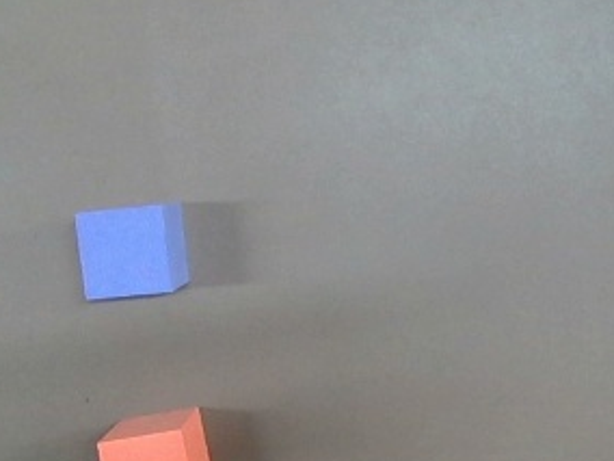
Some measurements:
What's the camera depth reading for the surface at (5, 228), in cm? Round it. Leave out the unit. 65
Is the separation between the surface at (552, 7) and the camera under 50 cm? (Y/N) N.
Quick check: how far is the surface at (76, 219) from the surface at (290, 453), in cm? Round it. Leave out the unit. 24
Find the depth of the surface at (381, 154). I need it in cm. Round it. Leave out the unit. 62
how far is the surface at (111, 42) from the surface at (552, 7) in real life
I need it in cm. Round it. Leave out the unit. 32
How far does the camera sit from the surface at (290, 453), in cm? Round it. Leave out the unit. 64
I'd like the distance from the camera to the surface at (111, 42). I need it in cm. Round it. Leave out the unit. 63
